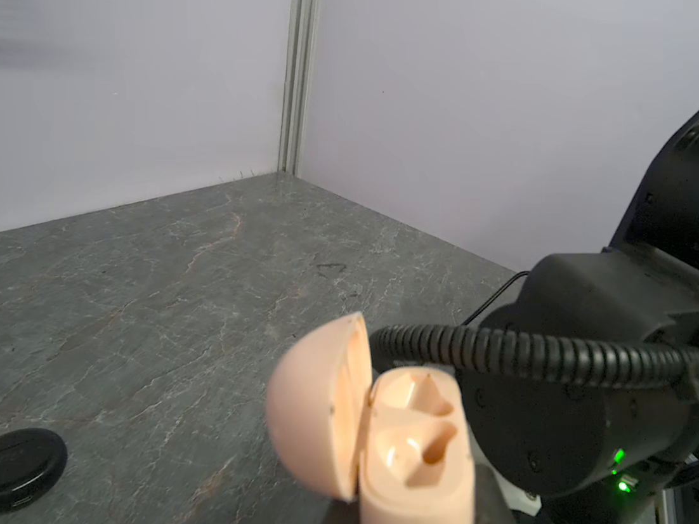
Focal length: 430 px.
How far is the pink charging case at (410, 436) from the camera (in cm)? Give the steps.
Physical size ≈ 2.8 cm
Endpoints: (330, 496), (460, 401)
Apparent size = √((460 − 330)² + (496 − 401)²) = 161 px
Distance = focal length × physical size ÷ apparent size = 430 × 2.8 ÷ 161 = 7.5 cm
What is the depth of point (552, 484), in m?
0.130
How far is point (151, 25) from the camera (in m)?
0.584
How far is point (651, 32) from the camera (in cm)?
59.7
